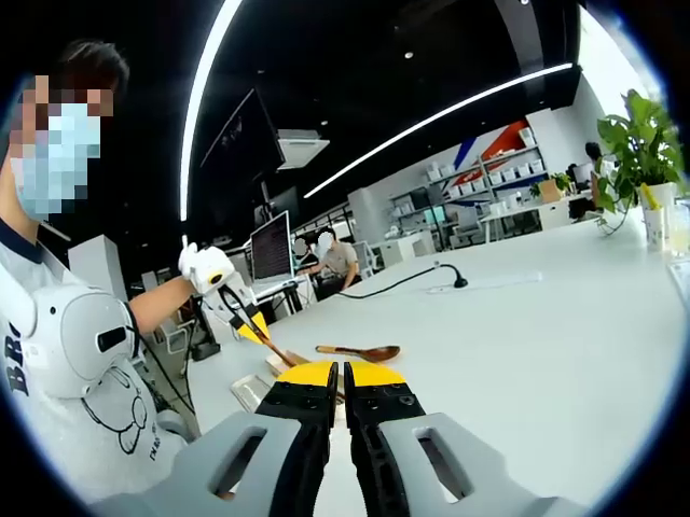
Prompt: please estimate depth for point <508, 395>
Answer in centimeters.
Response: 14.4 centimeters

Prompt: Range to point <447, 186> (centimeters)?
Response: 451.3 centimeters

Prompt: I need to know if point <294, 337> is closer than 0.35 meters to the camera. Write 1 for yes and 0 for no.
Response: 0

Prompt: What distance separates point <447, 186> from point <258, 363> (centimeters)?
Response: 514.1 centimeters

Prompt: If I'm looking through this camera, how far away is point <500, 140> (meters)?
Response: 3.394 meters

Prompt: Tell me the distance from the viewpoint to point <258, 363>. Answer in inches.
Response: 16.5 inches

